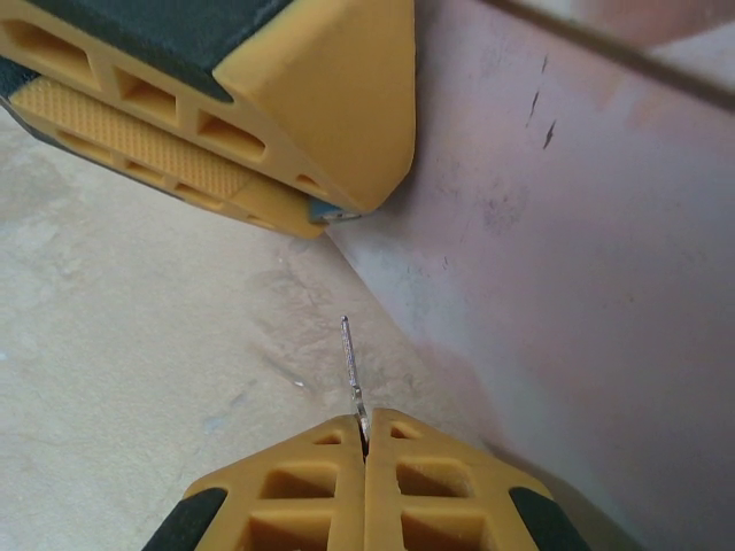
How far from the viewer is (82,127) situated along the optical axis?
0.07 m

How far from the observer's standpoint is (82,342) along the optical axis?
183mm

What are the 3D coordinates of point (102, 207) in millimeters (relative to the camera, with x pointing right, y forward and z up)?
(-134, 224, 34)

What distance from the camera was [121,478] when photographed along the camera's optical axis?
155mm

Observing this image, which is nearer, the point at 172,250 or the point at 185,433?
the point at 185,433

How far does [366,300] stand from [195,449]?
87mm

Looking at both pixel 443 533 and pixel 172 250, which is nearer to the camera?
pixel 443 533

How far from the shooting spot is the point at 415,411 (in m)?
0.17

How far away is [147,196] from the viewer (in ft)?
0.75

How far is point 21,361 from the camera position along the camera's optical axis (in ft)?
0.58

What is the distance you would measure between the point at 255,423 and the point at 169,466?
3.2 centimetres

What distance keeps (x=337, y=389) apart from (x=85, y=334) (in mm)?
108

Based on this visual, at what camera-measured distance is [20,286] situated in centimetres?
19.7

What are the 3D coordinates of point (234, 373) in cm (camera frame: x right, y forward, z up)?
(-5.3, 17.6, -3.9)

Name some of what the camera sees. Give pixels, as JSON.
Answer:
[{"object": "padlock", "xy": [326, 211]}, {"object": "key", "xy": [349, 362]}]

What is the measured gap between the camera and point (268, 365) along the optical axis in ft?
0.58

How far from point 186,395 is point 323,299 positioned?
0.07 metres
